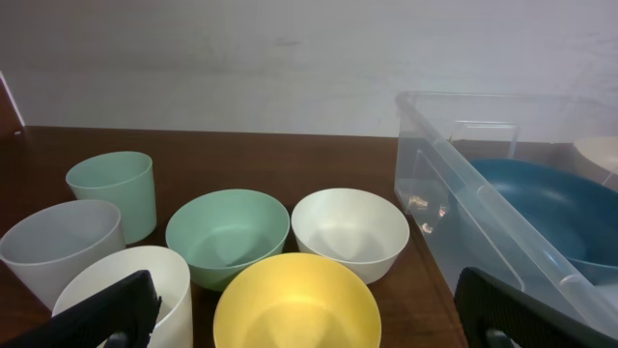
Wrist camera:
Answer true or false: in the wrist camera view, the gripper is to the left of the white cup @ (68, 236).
false
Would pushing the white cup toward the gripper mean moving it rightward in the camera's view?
yes
